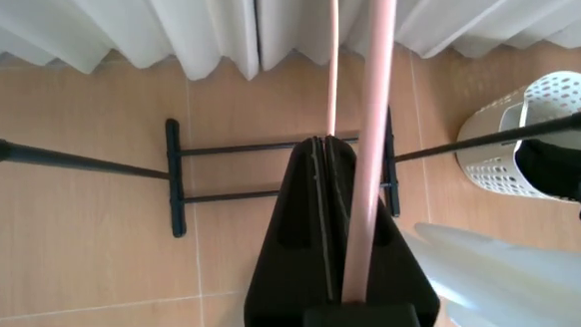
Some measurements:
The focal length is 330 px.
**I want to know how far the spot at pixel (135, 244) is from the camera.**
Around 1081 mm.

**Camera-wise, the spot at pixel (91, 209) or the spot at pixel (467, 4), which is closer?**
The spot at pixel (467, 4).

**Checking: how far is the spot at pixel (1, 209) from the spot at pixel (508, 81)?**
Around 1837 mm.

